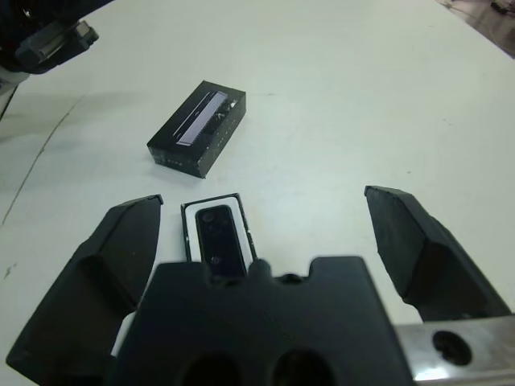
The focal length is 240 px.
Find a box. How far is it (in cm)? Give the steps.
Pixel: (194, 137)
Endpoints: (175, 112), (225, 144)
Apparent size = sqrt((225 - 175)^2 + (144 - 112)^2) = 59 px
Physical size: about 5.9 cm
Distance = focal length * physical size / apparent size = 240 * 5.9 / 59 = 24.0 cm
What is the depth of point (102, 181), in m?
0.227
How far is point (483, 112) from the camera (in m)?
0.342
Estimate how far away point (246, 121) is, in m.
0.286
